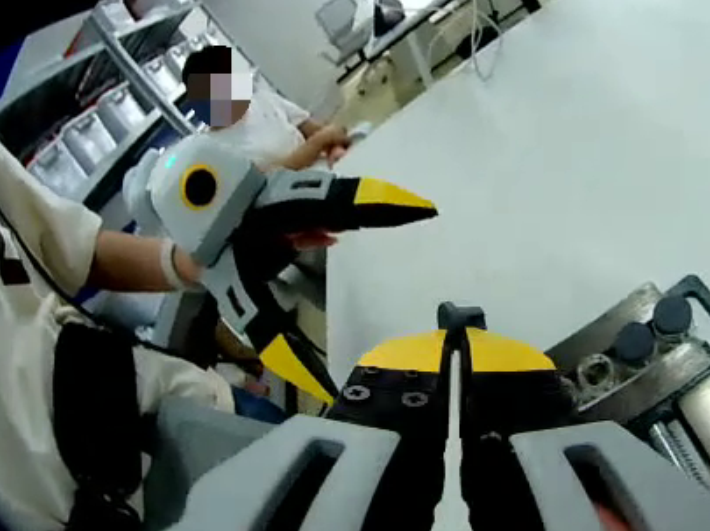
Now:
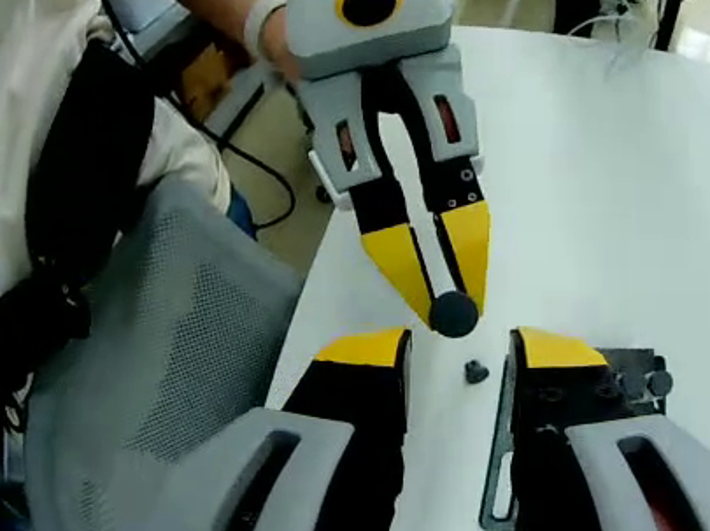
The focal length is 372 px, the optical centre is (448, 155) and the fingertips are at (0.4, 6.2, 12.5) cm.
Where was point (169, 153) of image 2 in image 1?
[157, 381]
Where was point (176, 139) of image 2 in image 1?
[157, 369]
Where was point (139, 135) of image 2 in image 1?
[128, 378]
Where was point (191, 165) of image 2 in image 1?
[184, 384]
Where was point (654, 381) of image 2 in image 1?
[663, 317]
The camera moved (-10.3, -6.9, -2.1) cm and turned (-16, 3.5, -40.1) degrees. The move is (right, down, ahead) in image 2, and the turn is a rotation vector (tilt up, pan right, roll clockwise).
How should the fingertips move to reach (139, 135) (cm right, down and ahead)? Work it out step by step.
Match in image 1: (128, 378)
Lens distortion: too large to triangulate
Depth by eye: about 19.8 cm
Right of the camera: about -22.1 cm
Down from the camera: about -1.4 cm
From the fingertips = (right, down, depth) - fingertips = (-22.1, -1.4, 19.8) - (0.4, 6.2, 12.5) = (-22.5, -7.6, 7.3) cm
Between the fingers? no
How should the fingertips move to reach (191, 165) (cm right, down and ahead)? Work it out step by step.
Match in image 1: (184, 384)
Lens distortion: large, but it mostly cancels out here
With the camera's turn undone = (184, 384) rotated by (16, -3.5, 40.1) degrees = (113, 55)
Parallax in y = 55 - 165 = -110 px
Pixels from centre = 55 - 155 = -100 px
Depth = (focal length * move down - pixels from centre * move ahead) / parallax = (372 * (-6.9) - (-100) * (-2.1)) / (-110) = (-2566.8 - 210) / (-110) = -2776.8 / (-110) = 25.2 cm
Right of the camera: about -21.0 cm
Down from the camera: about 0.8 cm
From the fingertips = (right, down, depth) - fingertips = (-21.0, 0.8, 25.2) - (0.4, 6.2, 12.5) = (-21.4, -5.4, 12.7) cm
Between the fingers? no
